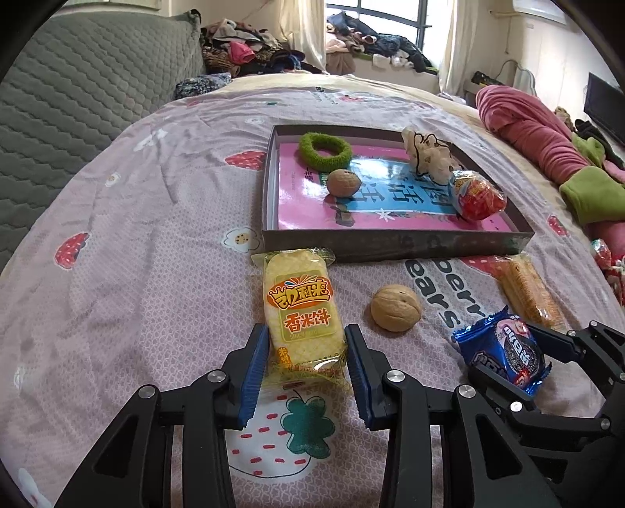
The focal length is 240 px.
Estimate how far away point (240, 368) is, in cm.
8.2
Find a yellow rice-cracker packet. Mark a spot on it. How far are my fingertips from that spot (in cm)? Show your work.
Where the fingertips would meet: pixel (308, 330), depth ≈ 13.1 cm
Yellow rice-cracker packet: pixel (302, 318), depth ≈ 12.3 cm
Forward = object depth - fingertip depth = 12.3 - 13.1 = -0.8 cm
Right of the fingertips ≈ -0.3 cm
Down from the fingertips ≈ -0.9 cm
Straight-line distance = √(forward² + right² + down²) = √((-0.8)² + (-0.3)² + (-0.9)²) = 1.2 cm
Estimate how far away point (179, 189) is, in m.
0.247
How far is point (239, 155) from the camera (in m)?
0.300
